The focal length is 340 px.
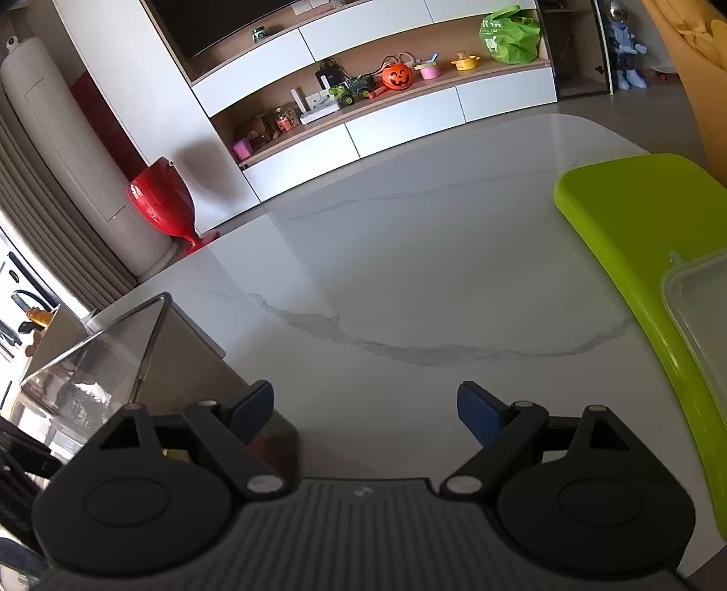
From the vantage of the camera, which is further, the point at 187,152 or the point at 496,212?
the point at 187,152

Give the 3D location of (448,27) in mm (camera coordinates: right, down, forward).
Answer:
(426, -1472, 1283)

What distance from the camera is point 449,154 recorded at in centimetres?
46.1

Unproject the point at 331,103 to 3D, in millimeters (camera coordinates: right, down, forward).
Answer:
(-184, -1070, 1542)

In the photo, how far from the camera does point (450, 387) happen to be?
0.732ft

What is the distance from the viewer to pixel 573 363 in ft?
0.633

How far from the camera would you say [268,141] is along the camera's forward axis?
5.226ft

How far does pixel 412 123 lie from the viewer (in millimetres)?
1501

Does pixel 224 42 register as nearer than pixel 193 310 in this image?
No

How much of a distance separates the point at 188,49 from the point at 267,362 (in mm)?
1731

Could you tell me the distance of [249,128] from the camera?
1.563m

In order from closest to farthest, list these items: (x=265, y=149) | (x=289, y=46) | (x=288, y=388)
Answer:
(x=288, y=388)
(x=289, y=46)
(x=265, y=149)

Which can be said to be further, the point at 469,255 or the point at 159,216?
the point at 159,216

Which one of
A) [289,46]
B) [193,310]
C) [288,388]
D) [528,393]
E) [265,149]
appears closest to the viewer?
[528,393]

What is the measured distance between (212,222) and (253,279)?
1545 millimetres

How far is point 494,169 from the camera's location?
38.8cm

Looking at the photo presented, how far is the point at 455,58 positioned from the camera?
143.3cm

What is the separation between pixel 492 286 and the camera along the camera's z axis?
0.268m

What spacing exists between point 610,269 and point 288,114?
1.813m

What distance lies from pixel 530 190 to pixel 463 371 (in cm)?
23.4

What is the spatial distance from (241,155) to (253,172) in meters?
0.112

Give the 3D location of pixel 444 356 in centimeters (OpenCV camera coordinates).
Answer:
(5.6, 3.4, 24.2)

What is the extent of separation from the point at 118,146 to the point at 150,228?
54.4 centimetres
